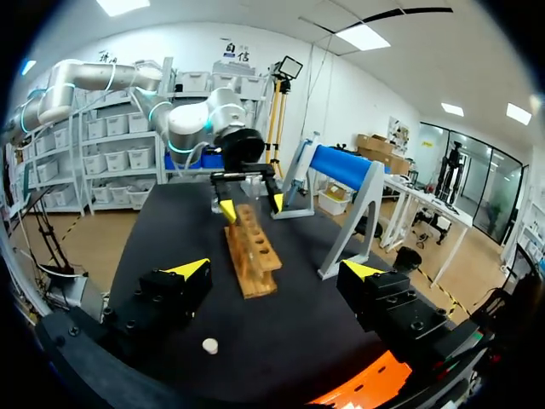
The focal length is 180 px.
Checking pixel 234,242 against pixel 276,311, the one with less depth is pixel 276,311.
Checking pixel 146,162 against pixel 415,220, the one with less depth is pixel 146,162.
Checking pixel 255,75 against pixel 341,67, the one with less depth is pixel 255,75.
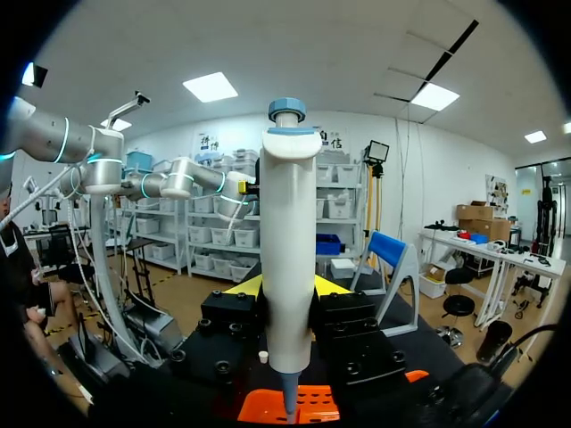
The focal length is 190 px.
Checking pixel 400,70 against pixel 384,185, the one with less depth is pixel 400,70.
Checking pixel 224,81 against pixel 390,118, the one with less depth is pixel 224,81.
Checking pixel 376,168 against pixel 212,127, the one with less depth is pixel 376,168.
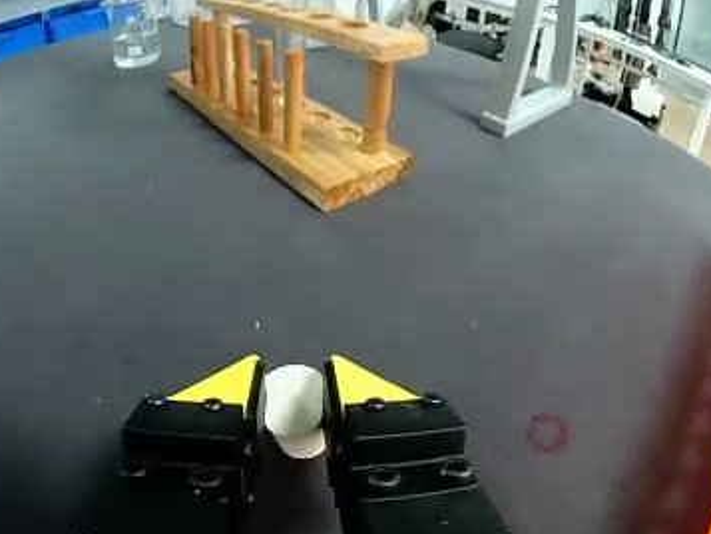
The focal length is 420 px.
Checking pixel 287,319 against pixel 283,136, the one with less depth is pixel 287,319.
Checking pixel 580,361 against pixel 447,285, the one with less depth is pixel 580,361.
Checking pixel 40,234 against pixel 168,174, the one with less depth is pixel 40,234.
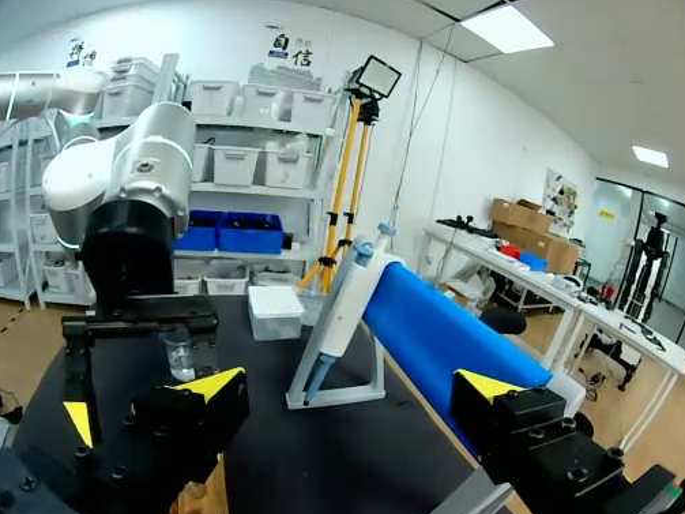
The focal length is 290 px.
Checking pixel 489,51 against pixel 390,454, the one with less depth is pixel 390,454.
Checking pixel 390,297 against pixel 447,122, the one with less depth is pixel 390,297.
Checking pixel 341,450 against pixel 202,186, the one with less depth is pixel 341,450.
